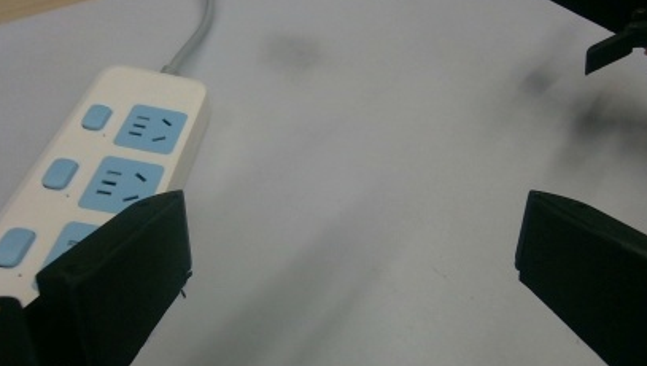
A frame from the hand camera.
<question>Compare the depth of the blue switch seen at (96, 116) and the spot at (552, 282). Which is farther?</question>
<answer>blue switch seen at (96, 116)</answer>
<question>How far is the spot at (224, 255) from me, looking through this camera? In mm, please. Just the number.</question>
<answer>208</answer>
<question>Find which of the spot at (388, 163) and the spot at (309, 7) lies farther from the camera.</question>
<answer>spot at (309, 7)</answer>
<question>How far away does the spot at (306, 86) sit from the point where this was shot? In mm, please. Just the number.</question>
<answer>298</answer>
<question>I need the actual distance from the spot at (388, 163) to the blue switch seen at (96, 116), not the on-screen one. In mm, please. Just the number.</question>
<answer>200</answer>
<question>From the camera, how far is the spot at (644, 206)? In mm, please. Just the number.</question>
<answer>300</answer>
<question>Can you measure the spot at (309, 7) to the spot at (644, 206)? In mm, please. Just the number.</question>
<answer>364</answer>
